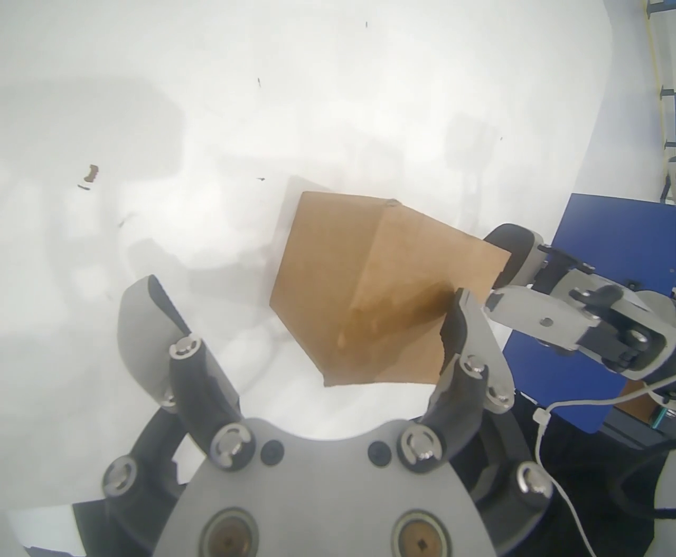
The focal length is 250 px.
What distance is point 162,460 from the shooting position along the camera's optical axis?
0.070m

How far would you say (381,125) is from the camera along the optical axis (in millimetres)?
166

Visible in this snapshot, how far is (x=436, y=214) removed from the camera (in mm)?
221

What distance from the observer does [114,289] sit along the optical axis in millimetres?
123

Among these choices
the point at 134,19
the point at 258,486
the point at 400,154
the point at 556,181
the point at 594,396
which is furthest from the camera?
the point at 594,396

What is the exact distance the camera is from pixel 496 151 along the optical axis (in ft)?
0.766

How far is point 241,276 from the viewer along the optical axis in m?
0.154

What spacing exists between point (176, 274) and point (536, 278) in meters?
0.260

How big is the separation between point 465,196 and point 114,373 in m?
0.296

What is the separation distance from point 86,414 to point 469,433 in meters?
0.192

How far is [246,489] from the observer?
5.1 cm

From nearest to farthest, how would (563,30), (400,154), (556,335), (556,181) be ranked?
1. (556,335)
2. (400,154)
3. (563,30)
4. (556,181)

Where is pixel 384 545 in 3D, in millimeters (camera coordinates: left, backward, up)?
(-10, -43, -49)

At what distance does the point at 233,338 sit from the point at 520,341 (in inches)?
22.53

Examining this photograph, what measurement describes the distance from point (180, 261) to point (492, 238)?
240mm

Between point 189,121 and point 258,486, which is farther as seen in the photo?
point 189,121

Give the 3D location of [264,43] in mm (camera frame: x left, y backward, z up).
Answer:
(31, -119, 117)

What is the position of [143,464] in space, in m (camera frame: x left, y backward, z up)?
(0.050, -0.064, -0.050)

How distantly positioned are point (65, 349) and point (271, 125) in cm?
15.8

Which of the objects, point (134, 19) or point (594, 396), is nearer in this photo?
point (134, 19)

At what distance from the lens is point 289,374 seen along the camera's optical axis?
19.9 cm

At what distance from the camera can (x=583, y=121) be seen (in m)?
0.312

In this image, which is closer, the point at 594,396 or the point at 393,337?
the point at 393,337
